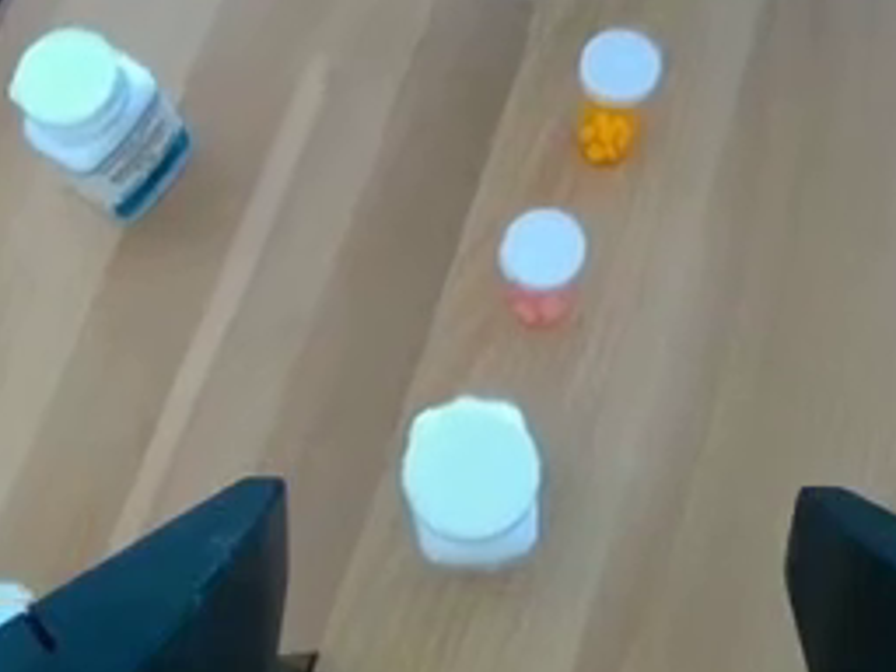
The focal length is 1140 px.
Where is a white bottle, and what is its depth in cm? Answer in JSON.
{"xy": [106, 127], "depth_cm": 42.9}
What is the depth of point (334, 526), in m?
0.456
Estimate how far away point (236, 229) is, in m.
0.492
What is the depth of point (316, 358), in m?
0.475
